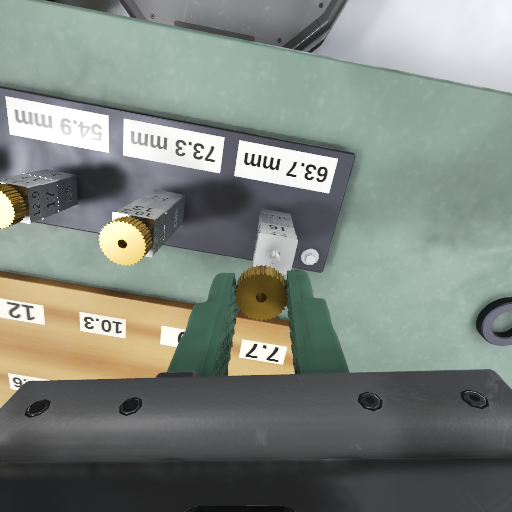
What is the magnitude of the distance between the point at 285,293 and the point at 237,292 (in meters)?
0.023

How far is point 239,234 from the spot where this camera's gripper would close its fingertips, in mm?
105

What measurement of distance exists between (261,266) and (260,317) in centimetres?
2.5

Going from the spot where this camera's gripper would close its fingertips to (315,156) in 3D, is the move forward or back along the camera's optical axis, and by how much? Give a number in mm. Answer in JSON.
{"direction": "forward", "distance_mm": 72}

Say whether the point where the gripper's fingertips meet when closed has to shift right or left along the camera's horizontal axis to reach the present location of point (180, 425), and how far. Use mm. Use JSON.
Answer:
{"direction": "left", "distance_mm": 18}

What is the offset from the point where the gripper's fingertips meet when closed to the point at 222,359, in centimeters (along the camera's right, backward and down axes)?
(-1.5, 5.3, 1.9)

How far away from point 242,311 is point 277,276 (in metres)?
0.025

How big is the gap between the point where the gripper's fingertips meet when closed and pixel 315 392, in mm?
96

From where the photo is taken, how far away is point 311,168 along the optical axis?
9.40 inches

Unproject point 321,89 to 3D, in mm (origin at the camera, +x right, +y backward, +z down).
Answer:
(48, -233, -122)

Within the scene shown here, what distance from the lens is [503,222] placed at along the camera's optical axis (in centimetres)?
26.5

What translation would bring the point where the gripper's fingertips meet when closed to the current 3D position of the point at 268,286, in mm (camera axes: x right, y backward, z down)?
(3, 11, -2)

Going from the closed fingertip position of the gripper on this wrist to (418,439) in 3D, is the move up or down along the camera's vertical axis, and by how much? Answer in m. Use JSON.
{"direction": "down", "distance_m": 0.016}

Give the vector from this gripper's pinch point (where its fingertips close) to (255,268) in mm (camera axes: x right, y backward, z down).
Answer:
(-3, 6, -11)

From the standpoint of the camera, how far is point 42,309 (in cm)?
30.1

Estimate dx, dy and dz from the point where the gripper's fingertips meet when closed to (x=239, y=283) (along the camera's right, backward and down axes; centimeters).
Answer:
(-1.1, 0.9, -0.3)

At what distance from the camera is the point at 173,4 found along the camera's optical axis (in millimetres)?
637

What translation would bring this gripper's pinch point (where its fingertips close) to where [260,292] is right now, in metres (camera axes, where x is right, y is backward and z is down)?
(-0.001, 0.010, 0.001)

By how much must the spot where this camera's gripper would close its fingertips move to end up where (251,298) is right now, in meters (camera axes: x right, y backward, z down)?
(-0.005, 0.008, 0.004)

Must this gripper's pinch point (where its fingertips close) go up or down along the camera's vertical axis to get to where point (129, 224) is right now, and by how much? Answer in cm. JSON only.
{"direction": "up", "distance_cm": 3.3}
